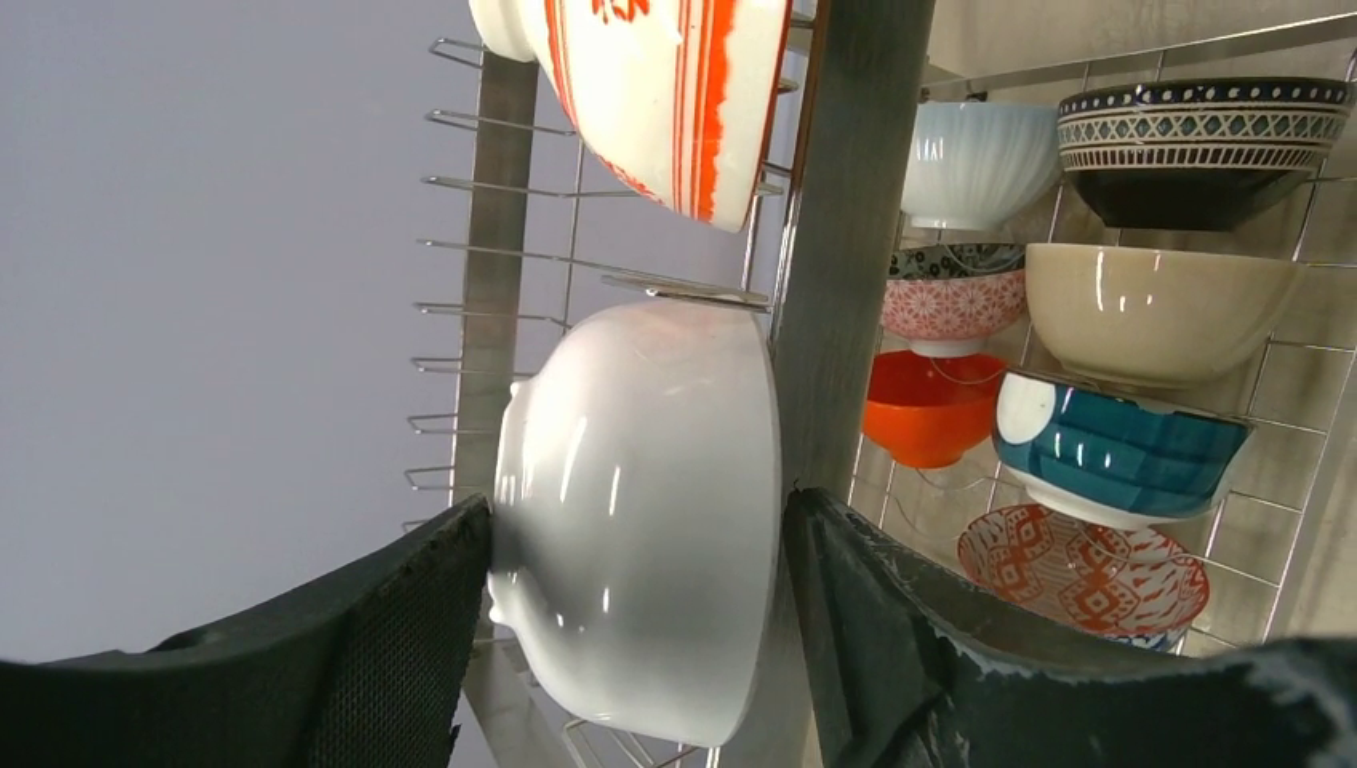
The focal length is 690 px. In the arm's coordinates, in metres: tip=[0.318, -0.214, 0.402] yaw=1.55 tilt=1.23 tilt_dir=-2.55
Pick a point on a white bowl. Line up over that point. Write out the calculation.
White bowl: at (640, 527)
Going straight down, the gripper lands at: (652, 506)
Error right in the picture ≈ 0.011 m
Error up in the picture ≈ -0.002 m
Picture right, in the arm's axes = (cos(yaw), sin(yaw)) = (cos(1.55), sin(1.55)) = (0.021, 1.000)
Picture up, in the arm's axes = (-sin(yaw), cos(yaw)) = (-1.000, 0.021)
Move = error right · picture right + error up · picture up = 0.011 · (0.021, 1.000) + (-0.002) · (-1.000, 0.021) = (0.002, 0.011) m
Goal = tip + move = (0.318, -0.214) + (0.002, 0.011) = (0.320, -0.203) m
Distance to move = √(0.002² + 0.011²) = 0.011 m
Already lined up (within 0.02 m)? 0.011 < 0.02, so yes
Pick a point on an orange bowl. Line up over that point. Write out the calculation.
Orange bowl: at (928, 410)
Going straight down, the gripper lands at: (652, 506)
Error right in the picture ≈ -0.136 m (as if seen from straight overhead; perspective puts the point's pixel right of the landing spot)
Error up in the picture ≈ 0.028 m
Picture right, in the arm's axes = (cos(yaw), sin(yaw)) = (cos(1.55), sin(1.55)) = (0.021, 1.000)
Picture up, in the arm's axes = (-sin(yaw), cos(yaw)) = (-1.000, 0.021)
Move = error right · picture right + error up · picture up = -0.136 · (0.021, 1.000) + 0.028 · (-1.000, 0.021) = (-0.031, -0.135) m
Goal = tip + move = (0.318, -0.214) + (-0.031, -0.135) = (0.287, -0.349) m
Distance to move = √((-0.031)² + (-0.135)²) = 0.139 m
Already lined up (within 0.02 m)? 0.139 ≥ 0.02, so no
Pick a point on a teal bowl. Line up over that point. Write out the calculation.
Teal bowl: at (1120, 455)
Going straight down, the gripper lands at: (652, 506)
Error right in the picture ≈ -0.025 m (as if seen from straight overhead; perspective puts the point's pixel right of the landing spot)
Error up in the picture ≈ 0.005 m
Picture right, in the arm's axes = (cos(yaw), sin(yaw)) = (cos(1.55), sin(1.55)) = (0.021, 1.000)
Picture up, in the arm's axes = (-sin(yaw), cos(yaw)) = (-1.000, 0.021)
Move = error right · picture right + error up · picture up = -0.025 · (0.021, 1.000) + 0.005 · (-1.000, 0.021) = (-0.006, -0.025) m
Goal = tip + move = (0.318, -0.214) + (-0.006, -0.025) = (0.312, -0.239) m
Distance to move = √((-0.006)² + (-0.025)²) = 0.026 m
Already lined up (within 0.02 m)? 0.026 ≥ 0.02, so no
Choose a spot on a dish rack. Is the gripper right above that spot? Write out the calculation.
Dish rack: at (848, 240)
Going straight down, the gripper lands at: (652, 506)
Error right in the picture ≈ 0.026 m
Error up in the picture ≈ 0.058 m
Picture right, in the arm's axes = (cos(yaw), sin(yaw)) = (cos(1.55), sin(1.55)) = (0.021, 1.000)
Picture up, in the arm's axes = (-sin(yaw), cos(yaw)) = (-1.000, 0.021)
Move = error right · picture right + error up · picture up = 0.026 · (0.021, 1.000) + 0.058 · (-1.000, 0.021) = (-0.057, 0.027) m
Goal = tip + move = (0.318, -0.214) + (-0.057, 0.027) = (0.261, -0.187) m
Distance to move = √((-0.057)² + 0.027²) = 0.063 m
Lined up (within 0.02 m)? 0.063 ≥ 0.02, so no
